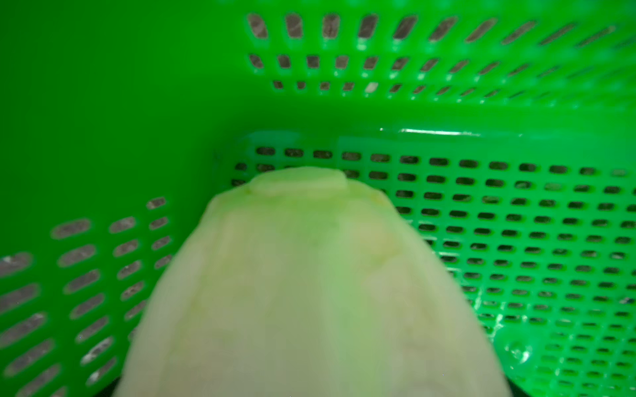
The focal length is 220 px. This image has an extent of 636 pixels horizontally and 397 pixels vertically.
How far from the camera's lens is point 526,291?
10.4 centimetres

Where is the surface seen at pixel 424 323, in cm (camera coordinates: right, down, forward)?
(3.4, 3.5, 6.6)

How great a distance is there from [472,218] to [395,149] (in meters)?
0.045

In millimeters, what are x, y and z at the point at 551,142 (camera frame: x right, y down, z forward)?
(93, -20, 86)

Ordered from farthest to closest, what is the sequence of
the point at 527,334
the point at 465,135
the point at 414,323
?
the point at 527,334
the point at 465,135
the point at 414,323

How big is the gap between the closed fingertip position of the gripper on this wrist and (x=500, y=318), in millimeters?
94

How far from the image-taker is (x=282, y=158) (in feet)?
0.299

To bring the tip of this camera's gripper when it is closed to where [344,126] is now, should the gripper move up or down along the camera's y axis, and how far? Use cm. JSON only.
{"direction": "up", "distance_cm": 7.7}

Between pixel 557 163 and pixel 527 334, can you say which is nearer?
pixel 557 163

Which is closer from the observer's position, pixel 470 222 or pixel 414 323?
pixel 414 323

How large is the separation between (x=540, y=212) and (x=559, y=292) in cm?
4.1

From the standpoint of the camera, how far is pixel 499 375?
61mm

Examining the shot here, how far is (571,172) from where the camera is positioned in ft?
0.290

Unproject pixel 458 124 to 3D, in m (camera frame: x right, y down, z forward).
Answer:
(0.056, -0.026, 0.083)

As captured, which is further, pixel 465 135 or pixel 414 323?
pixel 465 135

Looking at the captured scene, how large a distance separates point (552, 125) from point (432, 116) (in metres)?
0.045

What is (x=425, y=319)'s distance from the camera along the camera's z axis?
6.7 centimetres

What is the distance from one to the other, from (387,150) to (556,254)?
8.9cm

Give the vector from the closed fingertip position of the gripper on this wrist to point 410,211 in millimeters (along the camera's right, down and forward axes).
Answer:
(44, -45, 2)

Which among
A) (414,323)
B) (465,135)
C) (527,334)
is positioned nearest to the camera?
(414,323)

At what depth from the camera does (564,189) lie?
9.0 centimetres

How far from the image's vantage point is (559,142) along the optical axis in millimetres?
86

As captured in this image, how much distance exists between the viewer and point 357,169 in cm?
9.1

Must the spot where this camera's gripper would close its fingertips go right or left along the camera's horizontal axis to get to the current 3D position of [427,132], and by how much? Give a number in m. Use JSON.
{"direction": "right", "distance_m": 0.047}

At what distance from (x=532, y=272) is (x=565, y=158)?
0.157 ft

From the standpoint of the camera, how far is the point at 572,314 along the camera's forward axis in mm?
105

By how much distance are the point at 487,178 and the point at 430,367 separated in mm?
71
